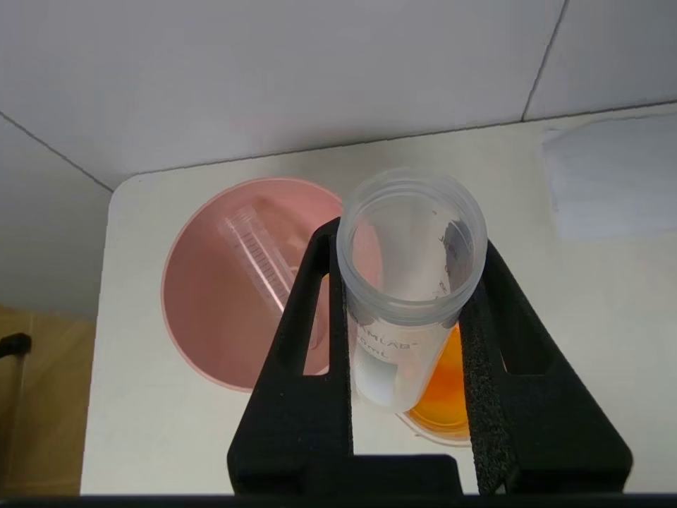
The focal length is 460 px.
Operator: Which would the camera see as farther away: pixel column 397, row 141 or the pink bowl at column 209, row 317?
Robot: That would be pixel column 397, row 141.
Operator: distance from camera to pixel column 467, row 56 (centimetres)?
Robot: That's 31.7 cm.
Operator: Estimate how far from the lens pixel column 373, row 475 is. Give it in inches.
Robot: About 2.4 in from the camera.
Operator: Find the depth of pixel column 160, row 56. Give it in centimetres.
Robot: 30.0 cm.
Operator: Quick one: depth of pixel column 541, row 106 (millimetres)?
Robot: Depth: 382 mm.
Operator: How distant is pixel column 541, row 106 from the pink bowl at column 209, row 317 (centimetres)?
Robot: Straight line: 32.5 cm.
